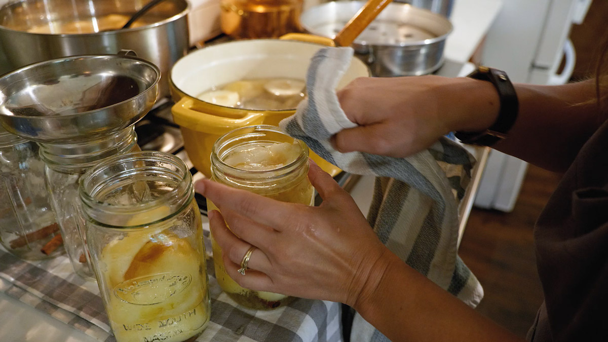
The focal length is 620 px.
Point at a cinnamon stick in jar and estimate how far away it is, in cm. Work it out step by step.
Pixel: (34, 236)
Edge pixels: (9, 245), (58, 226)
Size in the image = √((58 - 9)² + (245 - 226)²) = 53 px
Actual size ≈ 5.6 cm
Distance = focal length · actual size / size in the image = 620 · 5.6 / 53 = 65.5 cm
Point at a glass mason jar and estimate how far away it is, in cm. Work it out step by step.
Pixel: (260, 176)
Edge pixels: (247, 306), (265, 125)
Size in the image = √((265 - 247)² + (306 - 125)²) = 182 px
Actual size ≈ 17.3 cm
Distance = focal length · actual size / size in the image = 620 · 17.3 / 182 = 58.9 cm
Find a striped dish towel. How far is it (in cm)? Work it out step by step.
Pixel: (396, 186)
Edge pixels: (311, 60), (474, 305)
Size in the image = √((474 - 311)² + (305 - 60)²) = 294 px
Actual size ≈ 31.1 cm
Distance = focal length · actual size / size in the image = 620 · 31.1 / 294 = 65.6 cm
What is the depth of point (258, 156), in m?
0.597
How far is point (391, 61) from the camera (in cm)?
100.6
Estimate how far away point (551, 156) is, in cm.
70.2
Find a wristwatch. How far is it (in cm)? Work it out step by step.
Pixel: (502, 112)
Edge pixels: (487, 145), (502, 71)
Size in the image = √((502 - 487)² + (145 - 71)²) = 76 px
Actual size ≈ 8.3 cm
Distance = focal length · actual size / size in the image = 620 · 8.3 / 76 = 67.7 cm
